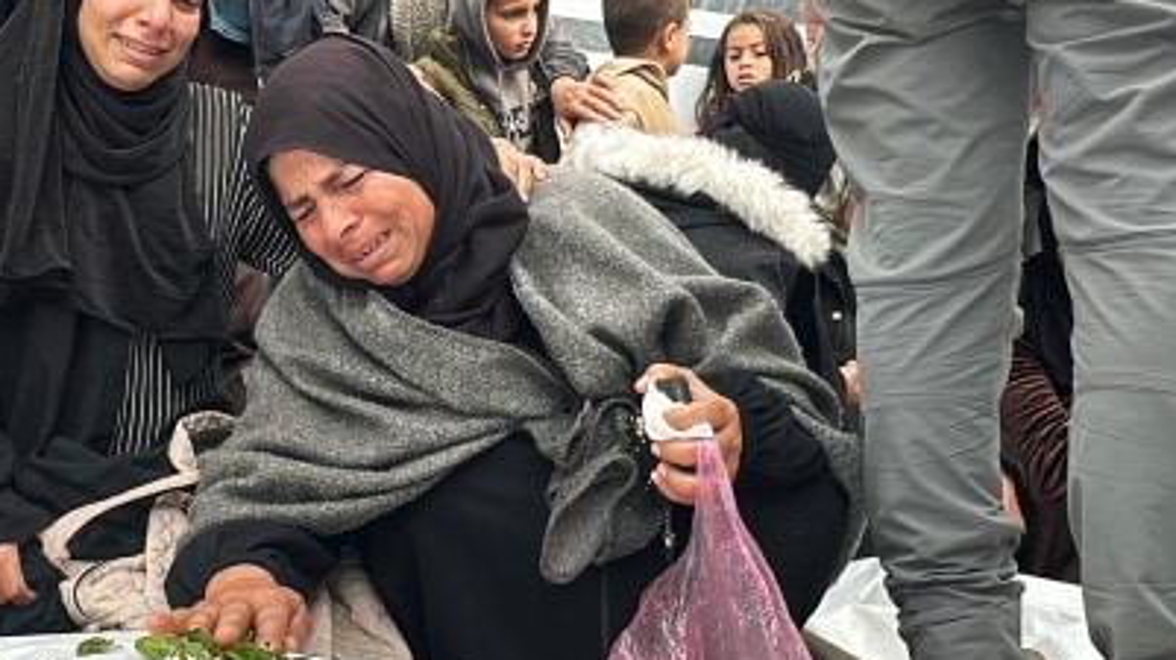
Prompt: Which is at less depth: the gray trousers seen at [1154, 206] or the black headscarf seen at [68, 156]?
(a) the black headscarf
(b) the gray trousers
Response: b

Prompt: If I drew a straight line from the woman in black headscarf seen at [60, 274] to the gray wool blanket seen at [473, 391], how long would it be in m? A rough figure will do.
Response: 0.5 m.

Prompt: Camera-to-gray wool blanket range?
(a) 1.8 m
(b) 3.8 m
Response: a

Prompt: So how far away from us is the woman in black headscarf seen at [60, 274] in this picture?
(a) 2.0 m
(b) 0.7 m
(c) 1.2 m
Response: a

